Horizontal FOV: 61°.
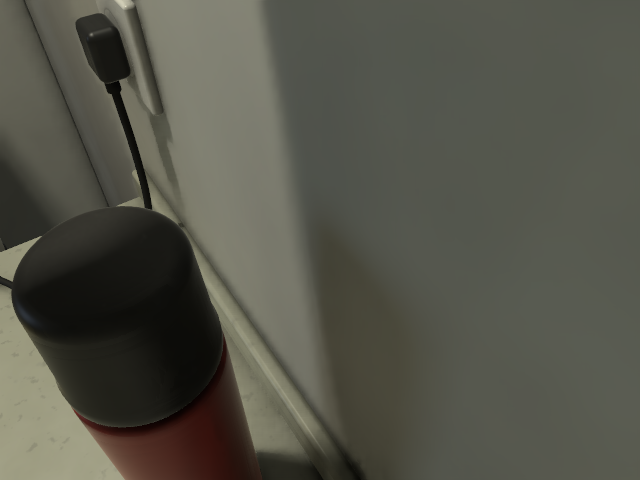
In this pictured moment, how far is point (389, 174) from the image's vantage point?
0.588 feet

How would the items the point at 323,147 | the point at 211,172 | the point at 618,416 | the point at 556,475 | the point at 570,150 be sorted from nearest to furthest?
1. the point at 570,150
2. the point at 618,416
3. the point at 556,475
4. the point at 323,147
5. the point at 211,172

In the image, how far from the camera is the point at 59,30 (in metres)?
0.74

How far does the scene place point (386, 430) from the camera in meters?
0.29

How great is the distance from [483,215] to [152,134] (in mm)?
406

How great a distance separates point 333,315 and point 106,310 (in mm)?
123

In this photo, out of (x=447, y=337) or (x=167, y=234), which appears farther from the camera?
(x=167, y=234)

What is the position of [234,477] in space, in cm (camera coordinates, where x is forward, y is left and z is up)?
(31.6, 4.9, -13.7)

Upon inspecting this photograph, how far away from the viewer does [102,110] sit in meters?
0.71

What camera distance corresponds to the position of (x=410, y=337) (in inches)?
8.54

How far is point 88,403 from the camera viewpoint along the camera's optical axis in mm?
223

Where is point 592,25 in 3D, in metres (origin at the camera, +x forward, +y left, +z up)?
(0.099, -0.049, 0.039)

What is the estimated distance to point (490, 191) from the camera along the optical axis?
14.1 centimetres

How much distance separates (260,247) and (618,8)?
27.2 cm

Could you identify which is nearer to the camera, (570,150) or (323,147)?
(570,150)

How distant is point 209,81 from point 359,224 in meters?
0.14

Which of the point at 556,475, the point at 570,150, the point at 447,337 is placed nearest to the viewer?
the point at 570,150

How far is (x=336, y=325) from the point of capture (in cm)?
28.6

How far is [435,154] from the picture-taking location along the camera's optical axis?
15.4 cm

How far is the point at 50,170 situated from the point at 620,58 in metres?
1.28

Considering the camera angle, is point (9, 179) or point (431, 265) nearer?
point (431, 265)

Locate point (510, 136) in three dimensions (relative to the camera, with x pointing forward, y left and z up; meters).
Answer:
(0.127, -0.044, 0.024)

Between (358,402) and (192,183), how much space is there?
22.4 cm
